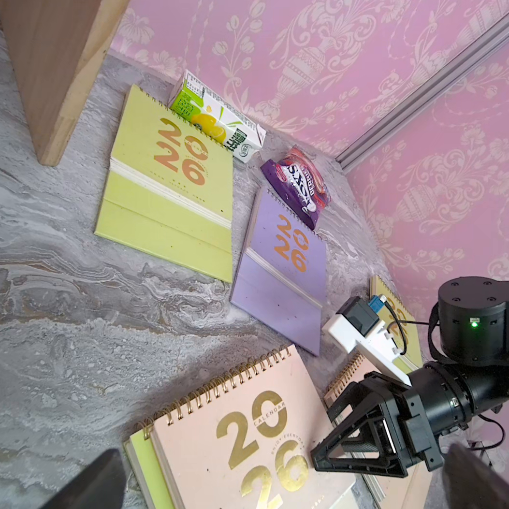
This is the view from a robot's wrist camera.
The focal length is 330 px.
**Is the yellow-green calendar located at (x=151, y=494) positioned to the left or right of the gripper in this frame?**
left

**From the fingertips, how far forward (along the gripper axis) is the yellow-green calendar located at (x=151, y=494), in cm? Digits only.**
7.8

